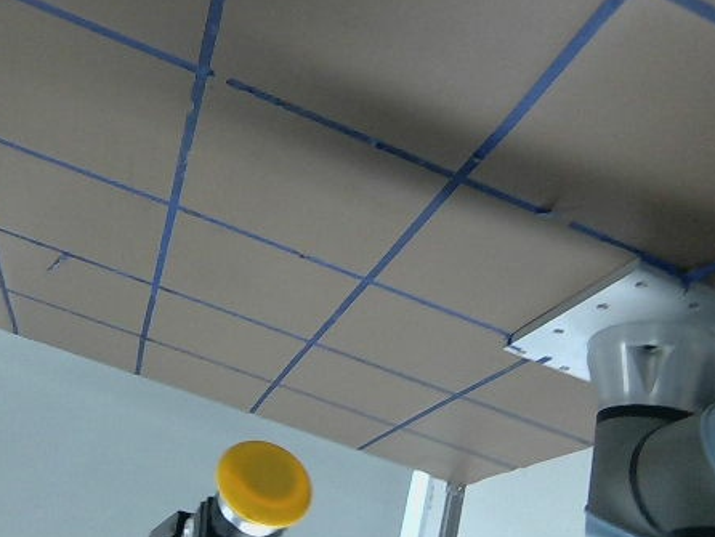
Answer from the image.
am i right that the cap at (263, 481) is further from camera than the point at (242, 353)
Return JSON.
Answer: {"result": false}
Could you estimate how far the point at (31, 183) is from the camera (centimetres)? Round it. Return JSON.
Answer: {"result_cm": 87}
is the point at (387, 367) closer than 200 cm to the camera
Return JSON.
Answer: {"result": true}
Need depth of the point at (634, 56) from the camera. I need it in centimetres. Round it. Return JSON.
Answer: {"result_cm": 52}
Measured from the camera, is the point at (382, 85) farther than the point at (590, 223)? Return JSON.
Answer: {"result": false}
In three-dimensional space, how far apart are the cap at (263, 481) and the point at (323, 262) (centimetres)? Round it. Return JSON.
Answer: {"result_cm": 56}
